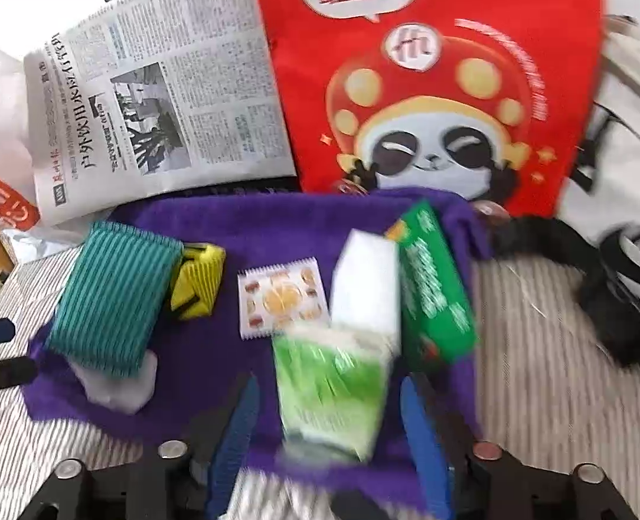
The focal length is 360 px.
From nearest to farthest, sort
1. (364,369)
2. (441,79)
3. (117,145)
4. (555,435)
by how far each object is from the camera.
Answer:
1. (364,369)
2. (555,435)
3. (441,79)
4. (117,145)

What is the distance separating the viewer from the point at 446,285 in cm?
21.8

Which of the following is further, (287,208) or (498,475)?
(287,208)

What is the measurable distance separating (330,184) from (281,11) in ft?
0.492

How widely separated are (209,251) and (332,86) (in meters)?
0.162

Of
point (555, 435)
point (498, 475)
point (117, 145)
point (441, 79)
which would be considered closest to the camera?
point (498, 475)

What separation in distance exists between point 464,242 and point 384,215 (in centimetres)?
7.0

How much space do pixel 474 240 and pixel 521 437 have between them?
0.147 metres

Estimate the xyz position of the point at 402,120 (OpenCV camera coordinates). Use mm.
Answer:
(58, -101, 243)

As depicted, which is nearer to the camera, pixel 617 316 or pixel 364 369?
pixel 364 369

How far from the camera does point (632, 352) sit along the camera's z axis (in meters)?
0.180

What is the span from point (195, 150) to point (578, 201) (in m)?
0.325

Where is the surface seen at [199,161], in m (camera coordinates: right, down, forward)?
(-0.108, -0.090, 0.308)

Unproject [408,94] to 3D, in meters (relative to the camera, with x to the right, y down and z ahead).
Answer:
(0.060, -0.115, 0.228)

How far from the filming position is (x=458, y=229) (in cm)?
25.0

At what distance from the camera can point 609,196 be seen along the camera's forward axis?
0.654ft

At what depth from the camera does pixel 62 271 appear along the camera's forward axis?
0.363 meters

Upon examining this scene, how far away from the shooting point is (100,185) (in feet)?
1.008

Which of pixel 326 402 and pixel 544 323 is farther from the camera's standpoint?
pixel 544 323

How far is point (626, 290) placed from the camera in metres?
0.188

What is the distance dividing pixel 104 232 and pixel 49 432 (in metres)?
0.187

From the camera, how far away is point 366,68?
224 mm

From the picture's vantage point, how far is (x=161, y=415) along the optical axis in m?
0.224
